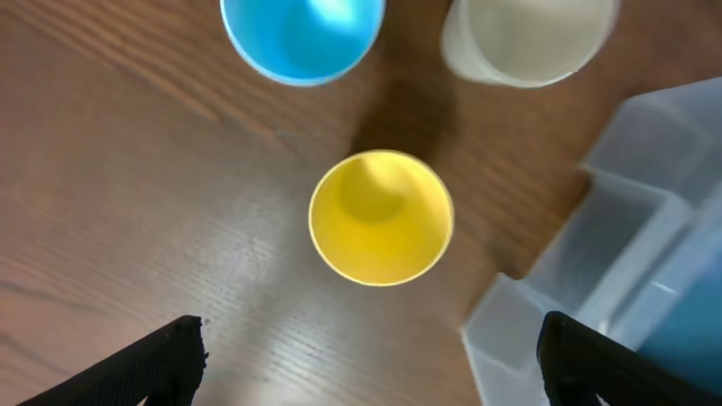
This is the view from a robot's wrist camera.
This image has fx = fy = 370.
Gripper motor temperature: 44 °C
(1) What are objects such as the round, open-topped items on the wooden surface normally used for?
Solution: Holding drinks
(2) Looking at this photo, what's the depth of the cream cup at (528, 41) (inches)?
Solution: 9.1
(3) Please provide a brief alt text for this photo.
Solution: Three coloured cups stand on a brown wooden surface beside a translucent plastic object, with dark gripper fingers at the lower edge.
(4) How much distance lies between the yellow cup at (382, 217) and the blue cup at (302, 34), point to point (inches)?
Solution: 5.6
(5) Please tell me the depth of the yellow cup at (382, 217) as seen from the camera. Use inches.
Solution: 11.0
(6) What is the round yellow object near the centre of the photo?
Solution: A cup
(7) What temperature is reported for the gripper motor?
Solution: The reported gripper motor temperature is 44 °C.
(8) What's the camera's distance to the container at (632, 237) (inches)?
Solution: 8.2
